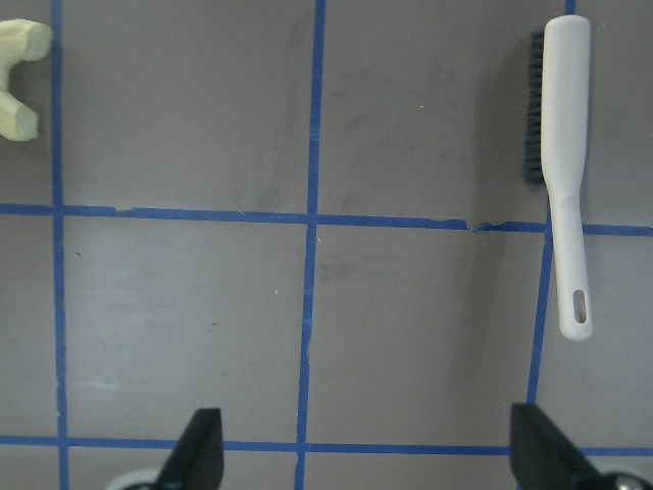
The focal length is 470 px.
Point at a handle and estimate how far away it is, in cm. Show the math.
Pixel: (574, 310)
Opposite edges: (566, 200), (577, 340)
Span in the image = sqrt((577 - 566)^2 + (340 - 200)^2) = 140 px
True span: about 12.2 cm
Distance from the camera = focal length * true span / span in the image = 470 * 12.2 / 140 = 41.0 cm
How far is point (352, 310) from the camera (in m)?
0.475
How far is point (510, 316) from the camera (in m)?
0.481
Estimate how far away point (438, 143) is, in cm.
45.5
